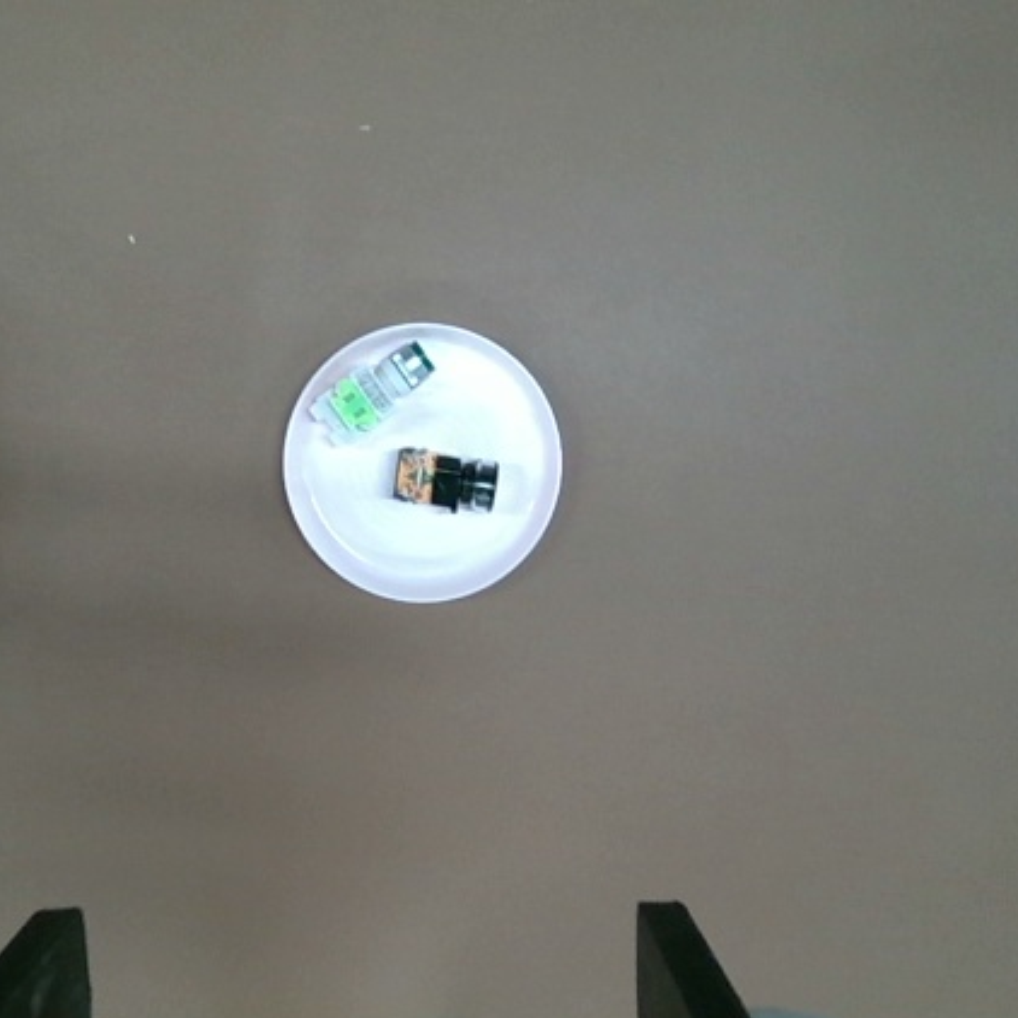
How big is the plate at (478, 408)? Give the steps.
Real size ≈ 18.4 cm
Edge pixels: (422, 324), (422, 601)
Apparent size = 601 − 324 = 277 px
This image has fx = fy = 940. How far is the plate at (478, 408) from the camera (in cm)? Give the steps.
Distance from the camera = focal length × real size ÷ apparent size = 940 × 18.4 ÷ 277 = 62.4 cm
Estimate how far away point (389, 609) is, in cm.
65.6
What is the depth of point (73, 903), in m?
0.700
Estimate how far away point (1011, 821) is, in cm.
69.0
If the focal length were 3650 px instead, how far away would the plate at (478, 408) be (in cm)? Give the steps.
Distance from the camera = focal length × real size ÷ apparent size = 3650 × 18.4 ÷ 277 = 242.5 cm
